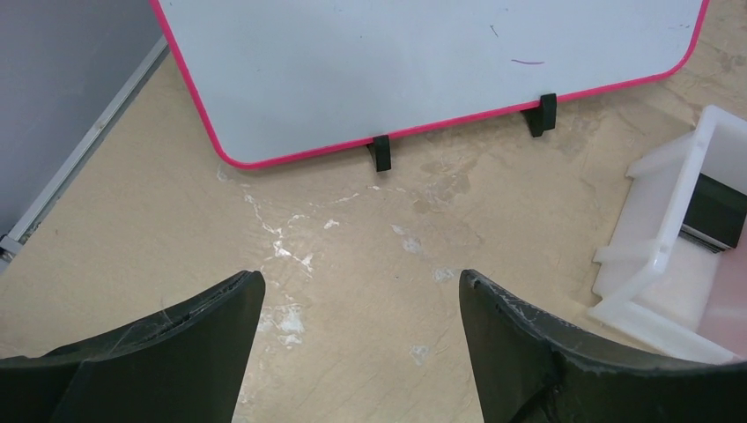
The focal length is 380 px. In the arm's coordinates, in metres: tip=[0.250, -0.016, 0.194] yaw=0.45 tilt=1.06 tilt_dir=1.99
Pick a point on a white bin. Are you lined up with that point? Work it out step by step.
White bin: pixel (677, 282)
Where the gripper would land if it went straight down: (358, 291)
Gap right in the image ≈ 0.288 m
Gap up in the image ≈ 0.008 m
Image right, in the arm's axes = (cos(yaw), sin(yaw)) = (cos(0.45), sin(0.45)) = (0.900, 0.435)
Image up, in the arm's axes = (-sin(yaw), cos(yaw)) = (-0.435, 0.900)
Move = gap right × image right + gap up × image up = 0.288 × (0.900, 0.435) + 0.008 × (-0.435, 0.900) = (0.256, 0.132) m
New position = tip + move = (0.250, -0.016) + (0.256, 0.132) = (0.506, 0.116) m
Distance to move = √(0.256² + 0.132²) = 0.288 m
Lined up (within 0.02 m)? 0.288 ≥ 0.02, so no
